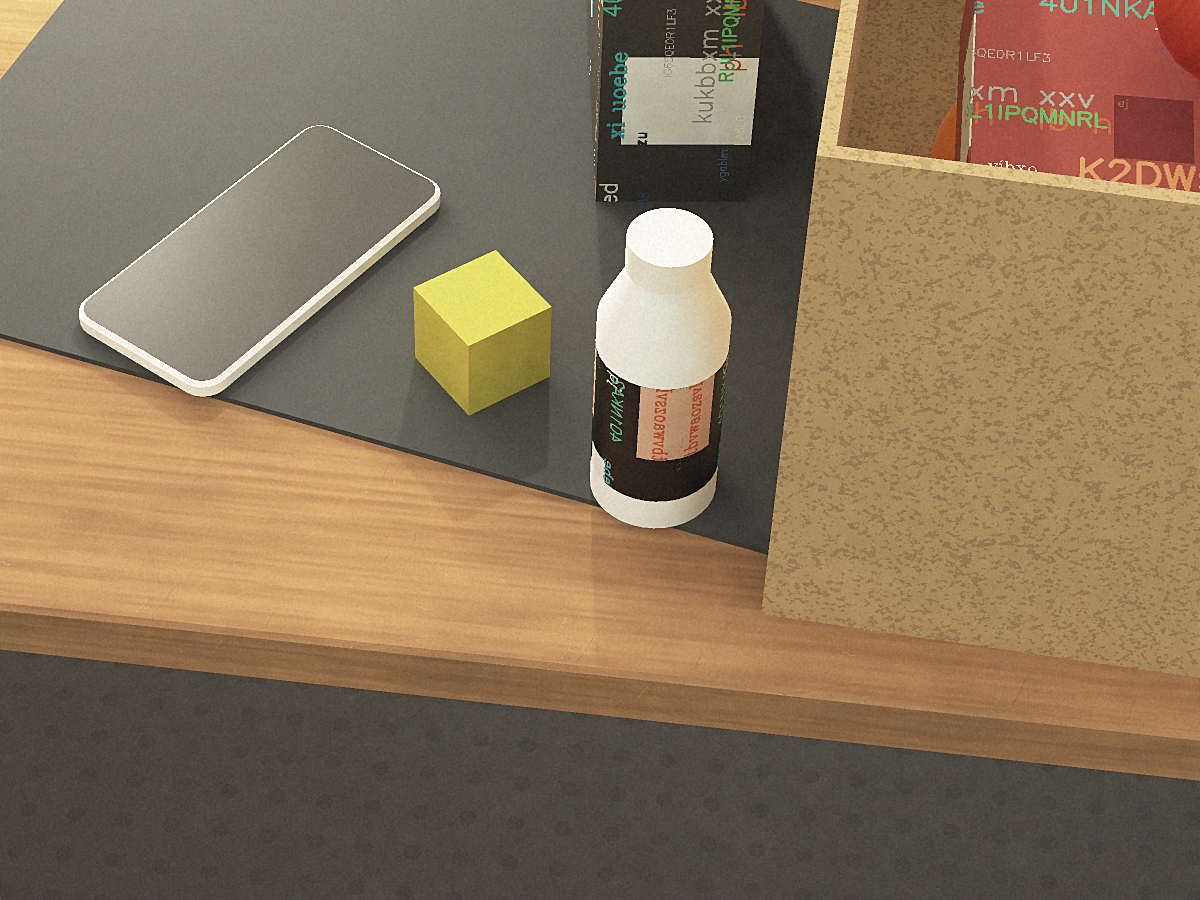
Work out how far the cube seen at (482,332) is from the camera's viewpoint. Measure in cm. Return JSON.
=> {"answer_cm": 99.7}
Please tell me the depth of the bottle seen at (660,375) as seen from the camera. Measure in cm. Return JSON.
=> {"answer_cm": 92.4}
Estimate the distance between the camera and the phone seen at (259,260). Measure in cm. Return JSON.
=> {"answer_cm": 106.3}
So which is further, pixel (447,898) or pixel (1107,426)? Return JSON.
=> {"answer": "pixel (447,898)"}
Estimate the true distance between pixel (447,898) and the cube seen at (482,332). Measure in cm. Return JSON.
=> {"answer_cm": 85.3}
